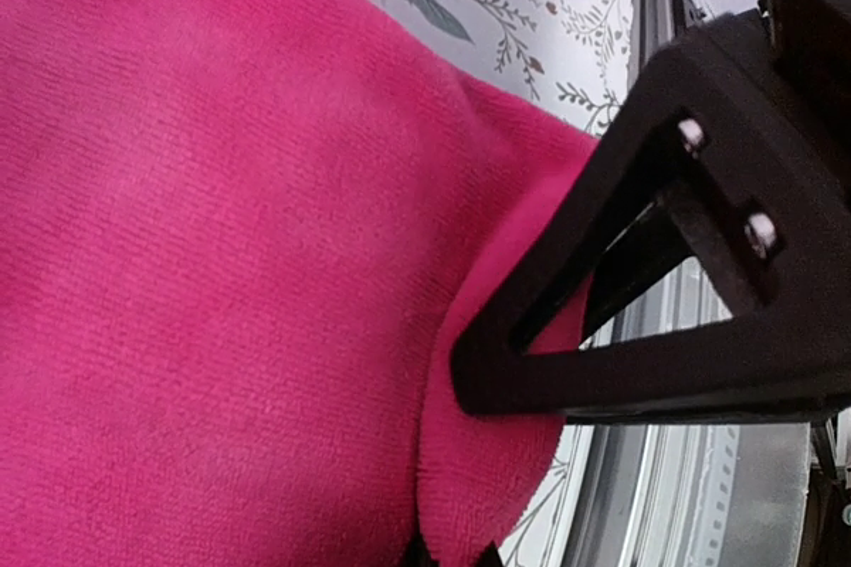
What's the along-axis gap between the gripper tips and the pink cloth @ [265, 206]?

Estimated 1.1 cm.

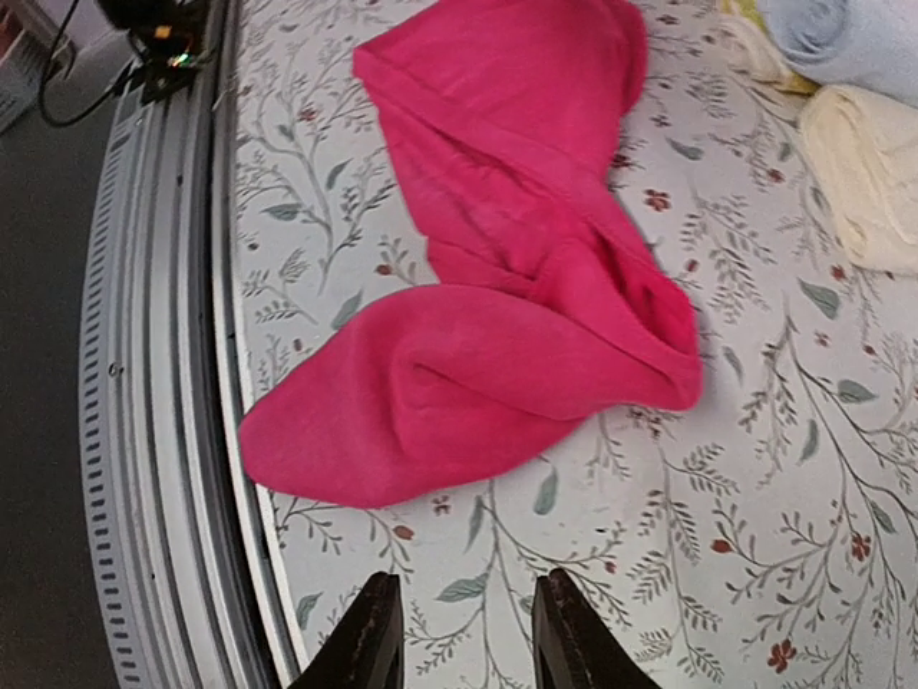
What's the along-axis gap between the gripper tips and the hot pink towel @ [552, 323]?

Estimated 14.1 cm.

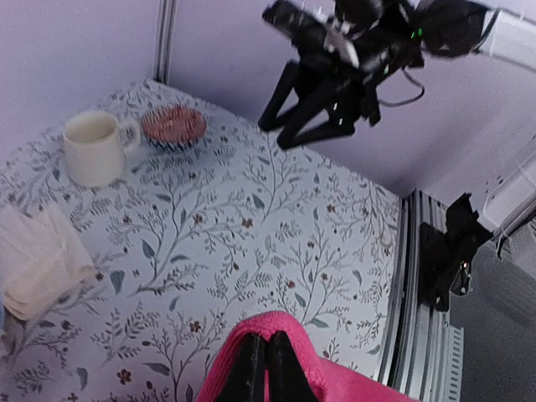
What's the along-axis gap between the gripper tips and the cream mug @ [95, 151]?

Estimated 28.5 cm.

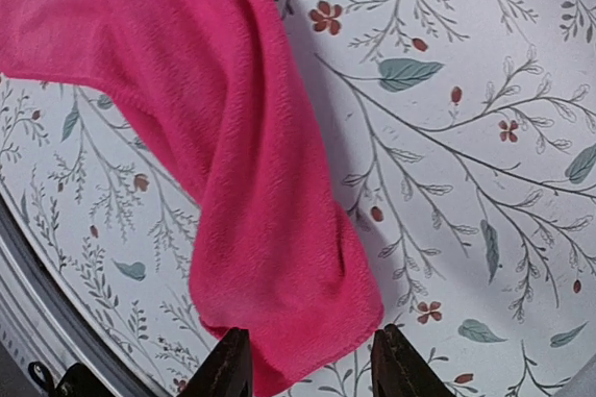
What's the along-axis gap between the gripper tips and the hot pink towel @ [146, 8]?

Estimated 13.1 cm.

